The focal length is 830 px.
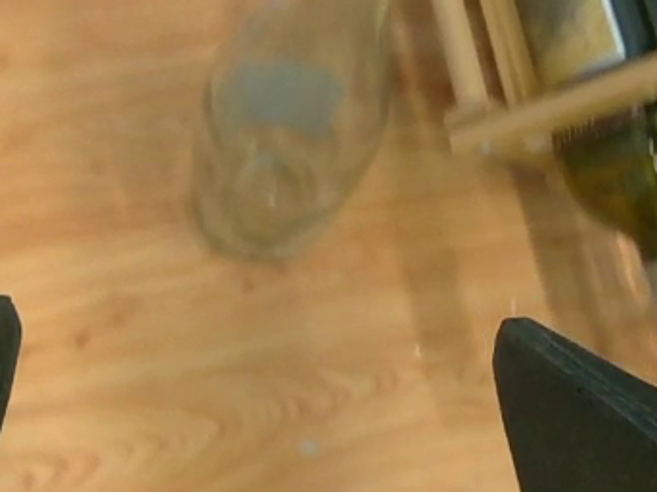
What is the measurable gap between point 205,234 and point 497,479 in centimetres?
21.1

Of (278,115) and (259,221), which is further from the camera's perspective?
(259,221)

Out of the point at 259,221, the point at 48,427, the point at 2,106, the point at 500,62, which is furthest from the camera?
the point at 2,106

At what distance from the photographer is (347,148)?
0.352 metres

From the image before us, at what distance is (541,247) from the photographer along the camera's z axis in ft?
1.671

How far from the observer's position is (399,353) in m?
0.477

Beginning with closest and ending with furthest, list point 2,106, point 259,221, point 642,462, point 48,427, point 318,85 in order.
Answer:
point 642,462 < point 318,85 < point 259,221 < point 48,427 < point 2,106

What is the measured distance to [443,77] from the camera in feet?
1.726

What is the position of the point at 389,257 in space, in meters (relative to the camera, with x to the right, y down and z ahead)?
(0.035, 0.006, 0.490)

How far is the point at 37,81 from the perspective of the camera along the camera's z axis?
1.561 feet

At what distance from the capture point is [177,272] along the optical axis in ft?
1.522

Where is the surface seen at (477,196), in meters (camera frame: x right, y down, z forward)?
(0.089, -0.031, 0.511)

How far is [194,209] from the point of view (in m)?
0.475

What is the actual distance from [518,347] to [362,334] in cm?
33.8

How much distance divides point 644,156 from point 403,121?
7.76 inches

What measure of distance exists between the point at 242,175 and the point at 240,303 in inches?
5.17

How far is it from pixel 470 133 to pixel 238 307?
186 millimetres

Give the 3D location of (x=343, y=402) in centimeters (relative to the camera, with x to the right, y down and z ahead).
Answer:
(0.7, 8.7, 46.4)

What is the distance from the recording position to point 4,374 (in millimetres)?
141

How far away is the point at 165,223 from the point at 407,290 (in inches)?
5.70

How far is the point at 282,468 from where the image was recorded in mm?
449

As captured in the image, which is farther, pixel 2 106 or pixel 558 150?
pixel 2 106

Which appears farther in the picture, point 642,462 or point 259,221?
point 259,221
